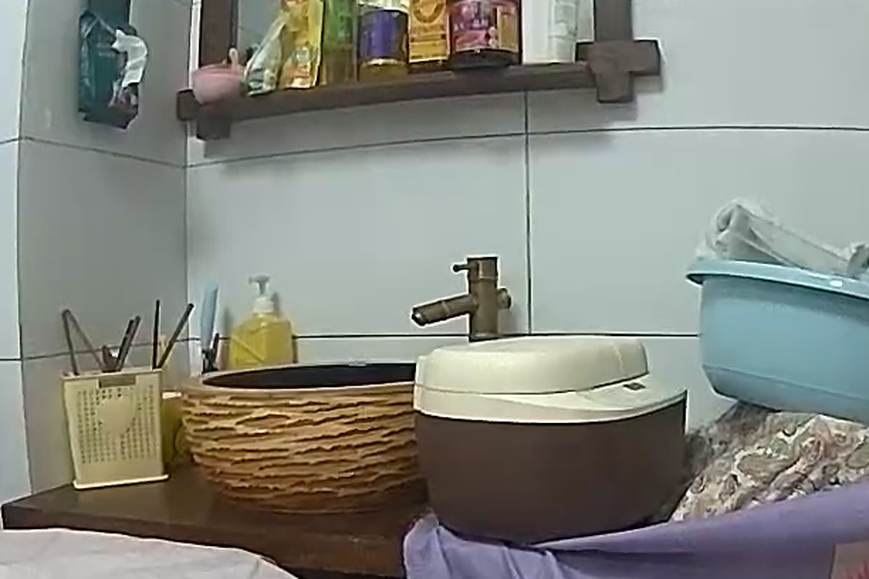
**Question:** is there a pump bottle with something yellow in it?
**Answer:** yes, behind the sink

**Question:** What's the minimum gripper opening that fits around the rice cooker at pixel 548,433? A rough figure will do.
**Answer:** 0.19 meters.

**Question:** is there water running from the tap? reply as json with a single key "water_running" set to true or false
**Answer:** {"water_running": false}

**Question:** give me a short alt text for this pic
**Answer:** a cluttered wooden counter against a tiled wall, with a textured round sink, a brown and cream appliance and a shelf of bottles above.

